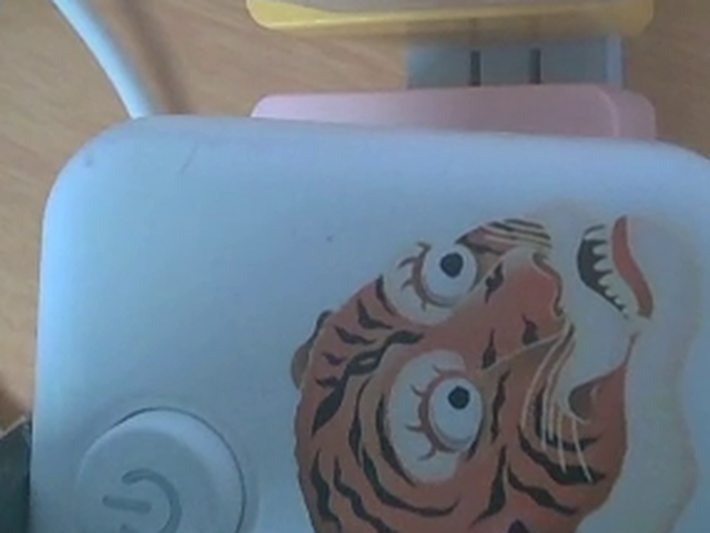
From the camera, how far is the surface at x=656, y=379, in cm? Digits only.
7.2
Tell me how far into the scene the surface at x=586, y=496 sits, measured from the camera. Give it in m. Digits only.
0.074
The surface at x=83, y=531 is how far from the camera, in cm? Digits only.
7.9
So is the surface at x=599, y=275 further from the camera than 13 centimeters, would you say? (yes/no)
no
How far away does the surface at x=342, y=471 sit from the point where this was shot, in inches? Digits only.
3.0
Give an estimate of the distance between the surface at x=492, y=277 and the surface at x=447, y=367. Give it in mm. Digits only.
7
